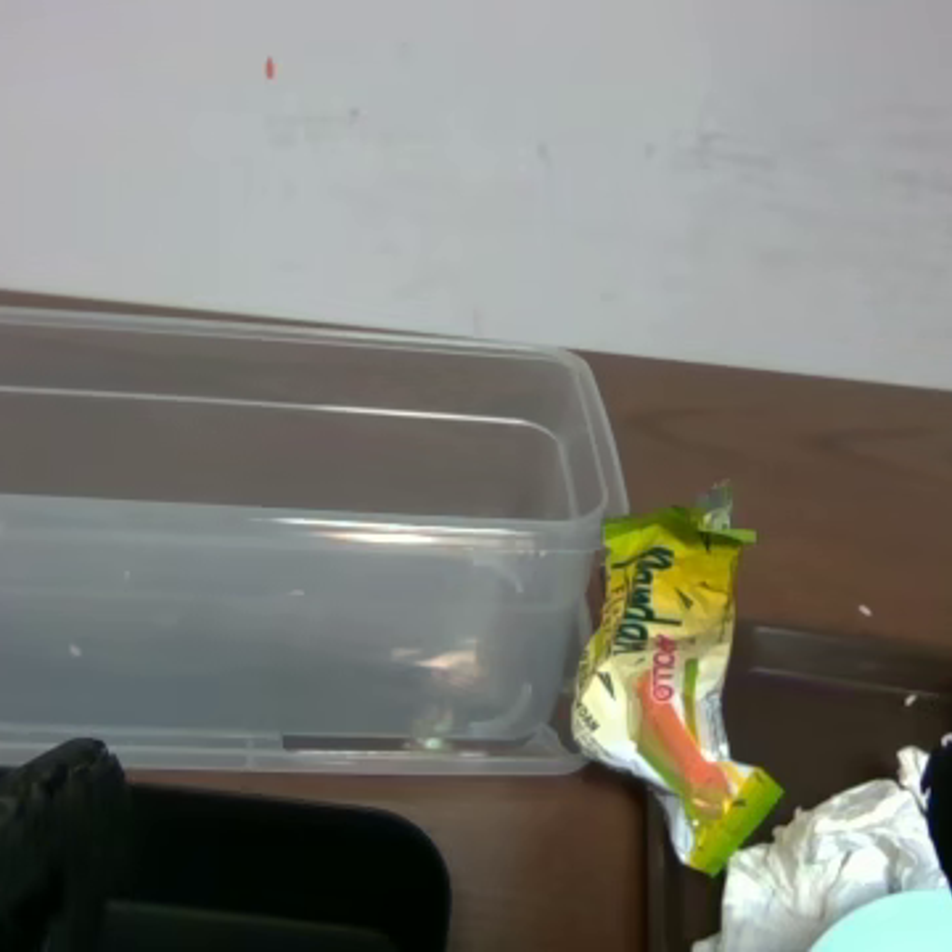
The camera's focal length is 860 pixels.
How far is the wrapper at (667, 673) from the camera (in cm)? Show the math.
True span ≈ 10.7 cm
Edges: (651, 513), (687, 866)
Span in pixels = √((687 - 651)² + (866 - 513)²) = 355 px
Distance = focal length × true span / span in pixels = 860 × 10.7 / 355 = 25.9 cm
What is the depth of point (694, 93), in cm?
52.7
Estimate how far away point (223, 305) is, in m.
0.623
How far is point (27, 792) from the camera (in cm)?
7.9
